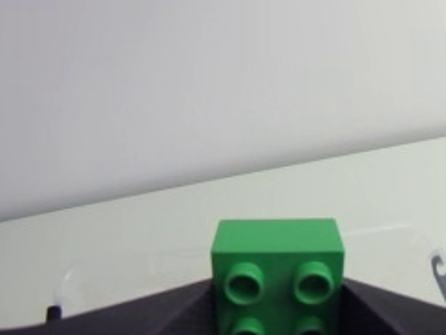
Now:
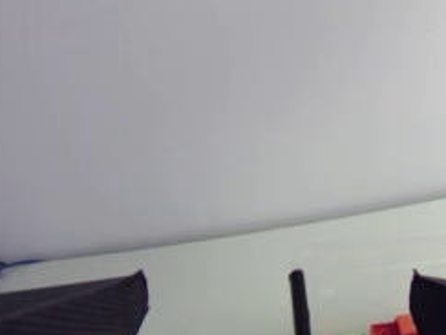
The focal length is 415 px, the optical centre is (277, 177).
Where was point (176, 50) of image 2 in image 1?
out of view
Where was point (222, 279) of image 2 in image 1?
[43, 270]
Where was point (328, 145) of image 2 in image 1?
[169, 92]
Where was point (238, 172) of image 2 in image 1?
[55, 133]
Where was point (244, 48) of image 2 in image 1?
out of view
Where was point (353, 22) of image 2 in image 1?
out of view
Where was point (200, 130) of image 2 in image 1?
out of view
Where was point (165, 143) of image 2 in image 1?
out of view
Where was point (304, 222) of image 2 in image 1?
[152, 190]
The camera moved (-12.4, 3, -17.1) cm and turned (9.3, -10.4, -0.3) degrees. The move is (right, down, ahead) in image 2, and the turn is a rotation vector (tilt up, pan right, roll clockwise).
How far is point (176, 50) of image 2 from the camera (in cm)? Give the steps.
Same point in image 1: out of view, so can't triangulate
Estimated depth ≈ 54.4 cm
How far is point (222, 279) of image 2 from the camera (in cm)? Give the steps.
Same point in image 1: (43, 270)
Lens distortion: too large to triangulate
Estimated depth ≈ 65.2 cm
